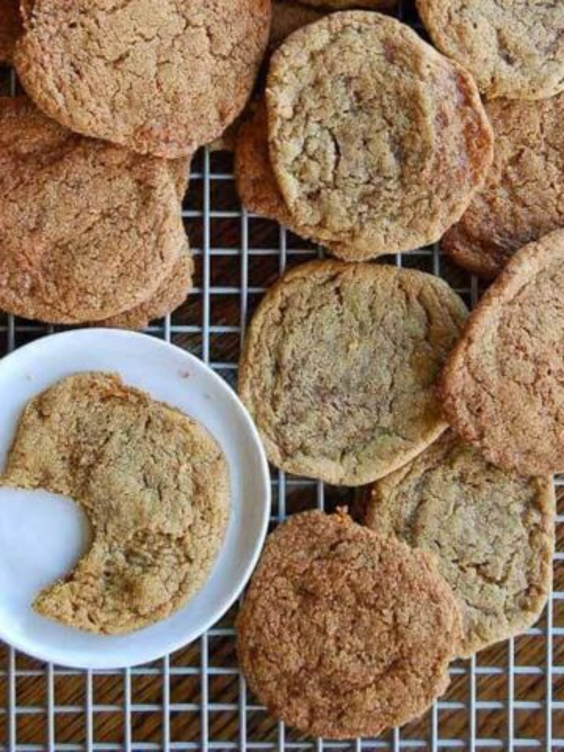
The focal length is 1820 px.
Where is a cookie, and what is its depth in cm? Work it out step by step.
Position in the image: (373, 133)
Edge pixels: (320, 21), (423, 243)
Apparent span = sqrt((423 - 320)**2 + (243 - 21)**2) = 245 px
Real span ~ 8.2 cm
Distance = focal length * real span / apparent span = 1820 * 8.2 / 245 = 60.9 cm
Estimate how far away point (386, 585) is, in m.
0.615
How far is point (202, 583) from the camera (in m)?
0.612
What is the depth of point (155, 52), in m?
0.595
